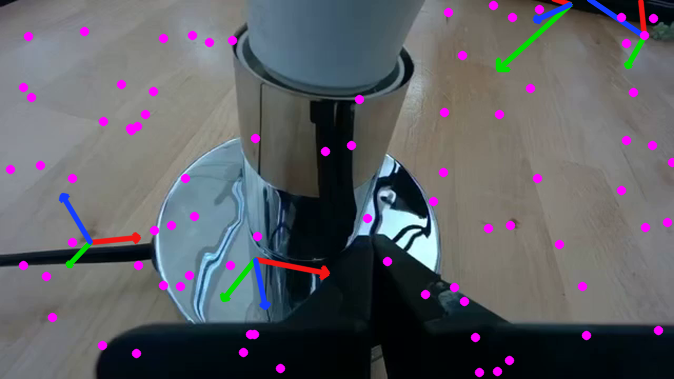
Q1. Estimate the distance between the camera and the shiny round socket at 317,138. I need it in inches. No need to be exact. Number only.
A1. 3

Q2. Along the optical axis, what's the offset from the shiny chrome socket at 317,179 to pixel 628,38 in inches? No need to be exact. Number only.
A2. 11

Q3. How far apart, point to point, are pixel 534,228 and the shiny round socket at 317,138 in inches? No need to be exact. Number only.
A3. 6

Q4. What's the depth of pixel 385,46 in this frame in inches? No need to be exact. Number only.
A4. 3

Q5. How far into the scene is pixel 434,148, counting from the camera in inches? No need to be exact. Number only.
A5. 8

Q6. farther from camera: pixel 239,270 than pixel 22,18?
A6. No.

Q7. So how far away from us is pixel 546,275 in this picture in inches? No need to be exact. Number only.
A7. 6

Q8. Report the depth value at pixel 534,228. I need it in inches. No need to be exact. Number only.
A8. 7

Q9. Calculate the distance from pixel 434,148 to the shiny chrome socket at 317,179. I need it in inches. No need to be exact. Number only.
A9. 5

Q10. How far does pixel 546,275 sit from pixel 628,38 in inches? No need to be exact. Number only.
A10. 14

